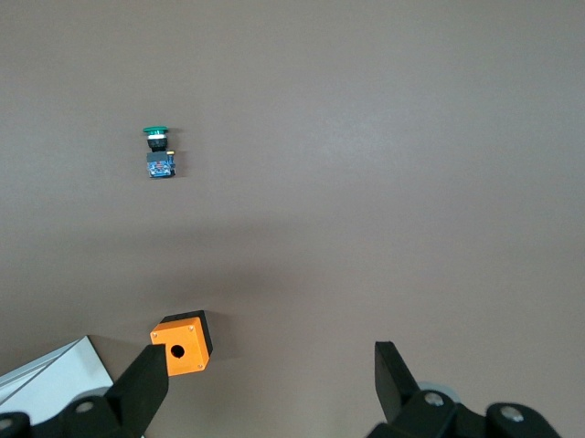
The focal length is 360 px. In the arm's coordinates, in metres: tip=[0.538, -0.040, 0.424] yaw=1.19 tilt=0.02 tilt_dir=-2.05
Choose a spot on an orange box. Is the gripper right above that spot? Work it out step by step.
Orange box: at (184, 332)
Spot straight below the gripper: (291, 226)
Error right in the image ≈ -0.169 m
Error up in the image ≈ -0.158 m
Image right, in the arm's axes = (cos(yaw), sin(yaw)) = (cos(1.19), sin(1.19)) = (0.372, 0.928)
Image up, in the arm's axes = (-sin(yaw), cos(yaw)) = (-0.928, 0.372)
Move = error right × image right + error up × image up = -0.169 × (0.372, 0.928) + (-0.158) × (-0.928, 0.372) = (0.084, -0.216) m
Goal = tip + move = (0.538, -0.040) + (0.084, -0.216) = (0.622, -0.256) m
Length of the move = √(0.084² + (-0.216)²) = 0.232 m
Lined up (within 0.02 m)? 0.232 ≥ 0.02, so no
